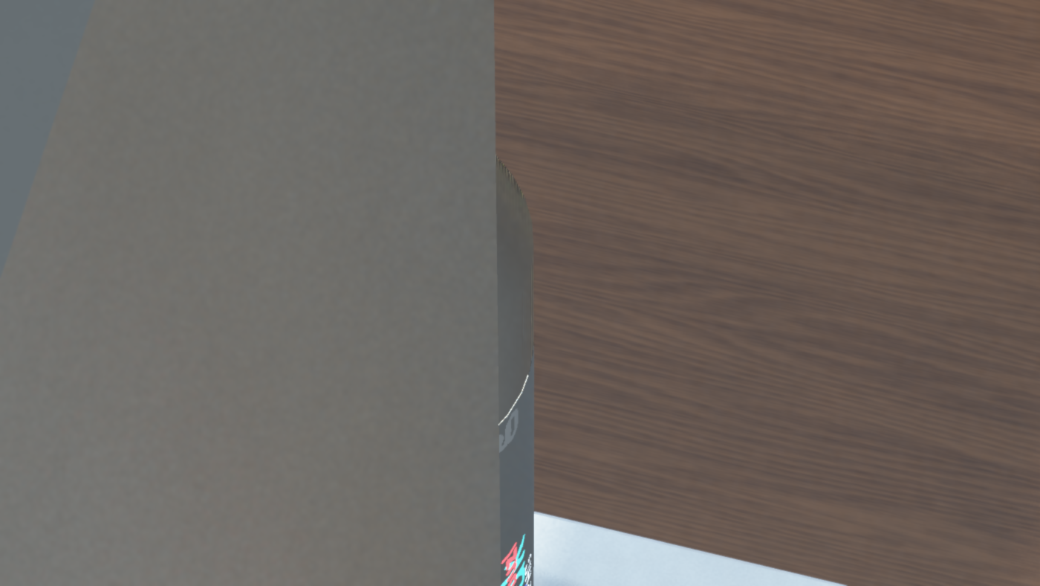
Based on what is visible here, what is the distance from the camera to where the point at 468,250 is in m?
0.674

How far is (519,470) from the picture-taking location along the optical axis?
85.9 cm

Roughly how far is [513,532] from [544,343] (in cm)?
95.2

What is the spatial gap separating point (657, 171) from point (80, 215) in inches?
59.65

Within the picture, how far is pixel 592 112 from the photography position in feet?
6.268

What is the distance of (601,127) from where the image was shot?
1905mm

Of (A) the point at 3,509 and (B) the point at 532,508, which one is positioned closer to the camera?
(A) the point at 3,509

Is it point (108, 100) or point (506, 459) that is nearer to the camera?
point (108, 100)

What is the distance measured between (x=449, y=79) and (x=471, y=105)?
30 millimetres

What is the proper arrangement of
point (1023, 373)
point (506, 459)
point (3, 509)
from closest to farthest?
point (3, 509) → point (506, 459) → point (1023, 373)

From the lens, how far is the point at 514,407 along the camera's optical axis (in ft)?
2.740

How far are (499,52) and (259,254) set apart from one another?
146.3cm

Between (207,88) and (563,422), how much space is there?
137.2cm

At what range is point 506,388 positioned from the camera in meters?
0.824

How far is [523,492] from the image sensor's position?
0.870 meters

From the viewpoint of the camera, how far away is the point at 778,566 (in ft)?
5.742

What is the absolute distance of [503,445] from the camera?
0.840 m

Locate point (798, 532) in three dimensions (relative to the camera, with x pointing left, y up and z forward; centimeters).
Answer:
(-12.8, -11.0, 176.1)

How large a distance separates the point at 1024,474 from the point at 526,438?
954 millimetres

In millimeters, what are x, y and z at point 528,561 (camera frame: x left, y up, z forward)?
(-2, -63, 900)

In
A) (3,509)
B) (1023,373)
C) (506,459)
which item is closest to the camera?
(3,509)

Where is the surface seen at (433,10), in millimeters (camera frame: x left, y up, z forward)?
(13, 44, 590)
